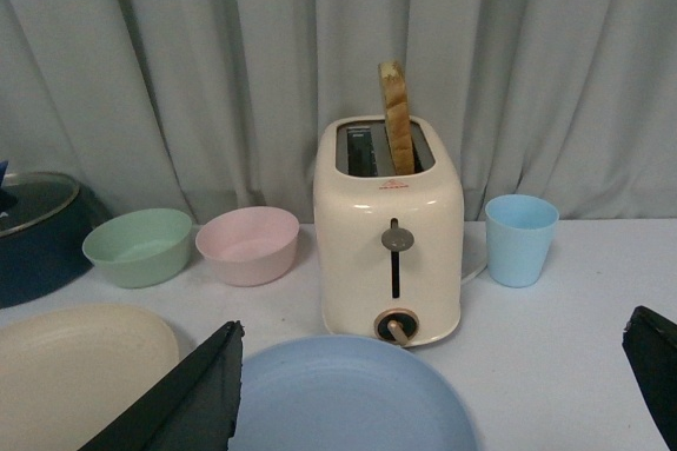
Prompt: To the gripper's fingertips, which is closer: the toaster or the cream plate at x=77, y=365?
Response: the toaster

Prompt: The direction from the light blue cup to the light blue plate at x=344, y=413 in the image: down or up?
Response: down

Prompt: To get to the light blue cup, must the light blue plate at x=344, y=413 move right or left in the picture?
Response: right

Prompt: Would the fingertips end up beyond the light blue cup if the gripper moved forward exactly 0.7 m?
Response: yes

